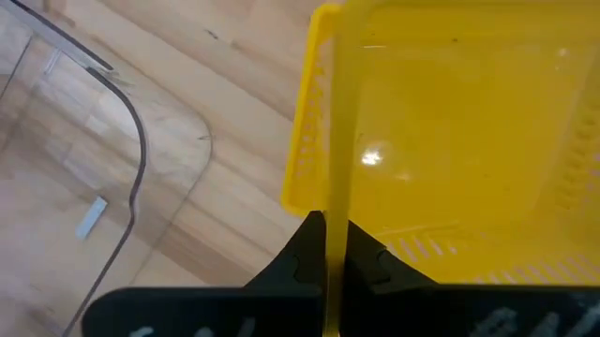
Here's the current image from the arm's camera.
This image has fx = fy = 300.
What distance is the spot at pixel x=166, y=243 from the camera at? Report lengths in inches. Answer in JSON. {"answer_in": 9.8}
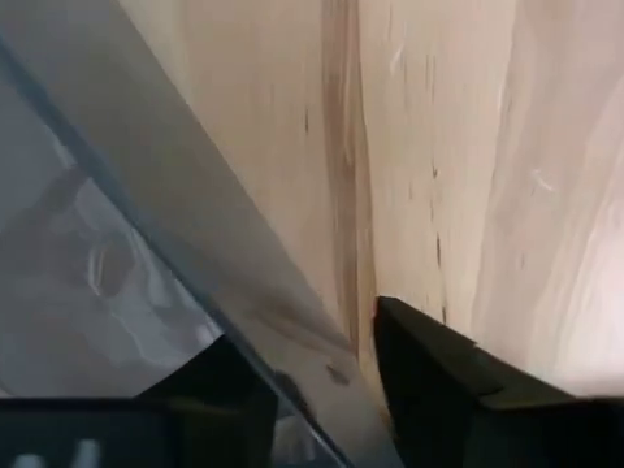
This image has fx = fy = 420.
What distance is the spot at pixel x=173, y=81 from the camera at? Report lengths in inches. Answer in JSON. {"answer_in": 4.7}
